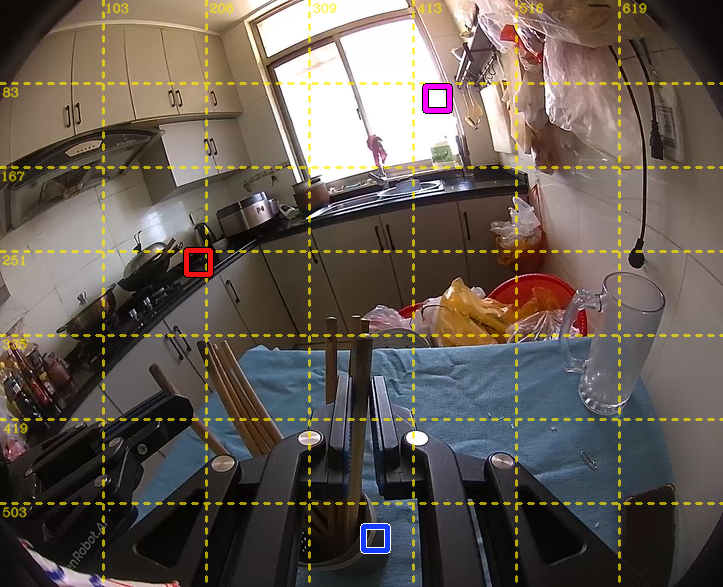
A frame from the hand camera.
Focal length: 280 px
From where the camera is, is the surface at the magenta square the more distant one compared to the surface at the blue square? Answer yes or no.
Yes.
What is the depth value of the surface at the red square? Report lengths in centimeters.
146 cm or so.
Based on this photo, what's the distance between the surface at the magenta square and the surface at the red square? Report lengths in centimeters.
About 179 cm apart.
